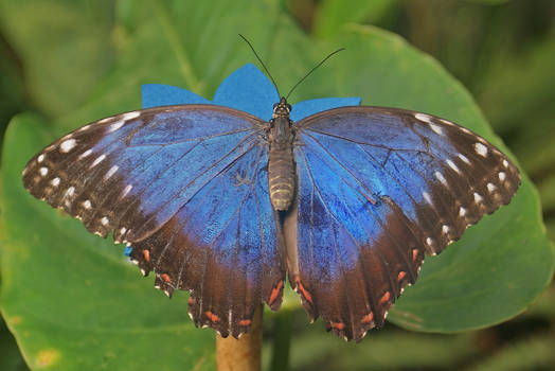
Question: Give the depth of the blue paper shape relative to the camera.
A. 33.9 centimetres
B. 23.5 centimetres
C. 11.2 centimetres
D. 16.2 centimetres
Answer: B.

